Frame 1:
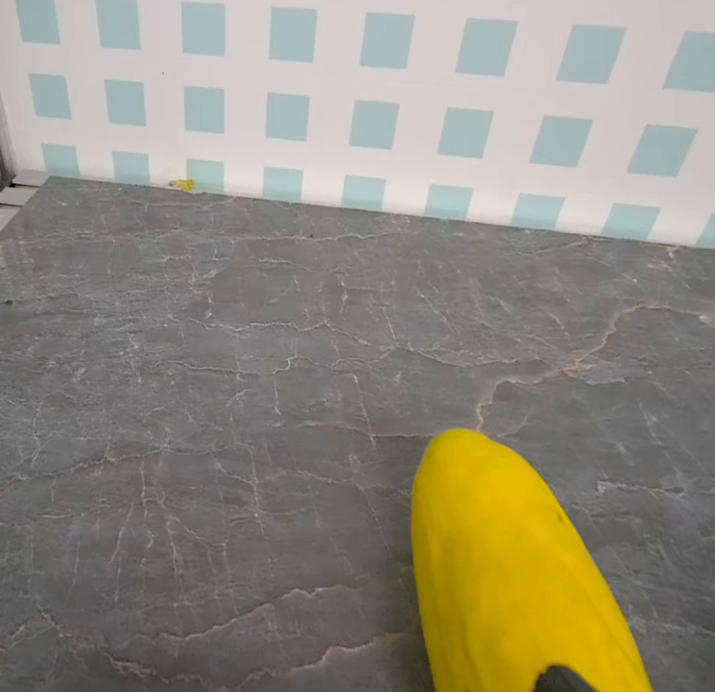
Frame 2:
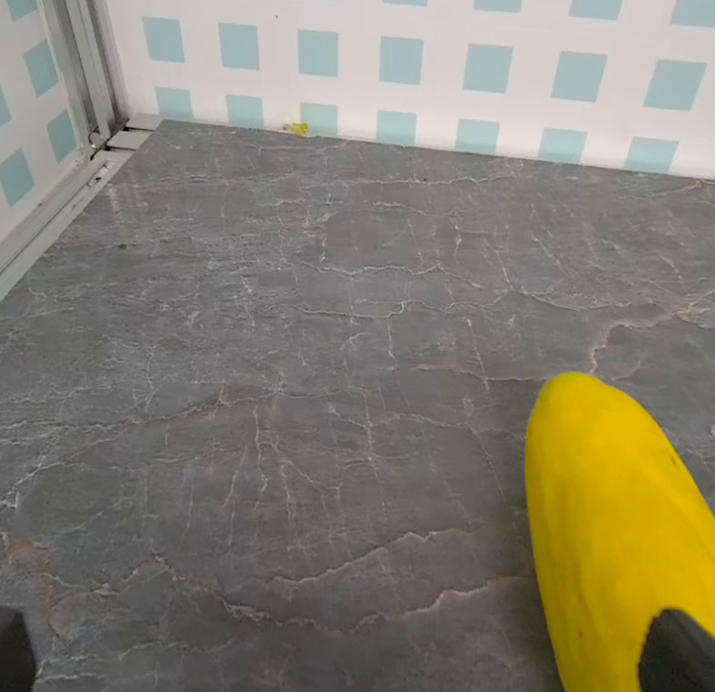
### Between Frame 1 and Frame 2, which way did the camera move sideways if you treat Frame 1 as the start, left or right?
left

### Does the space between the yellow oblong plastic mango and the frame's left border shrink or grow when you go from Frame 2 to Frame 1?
shrink

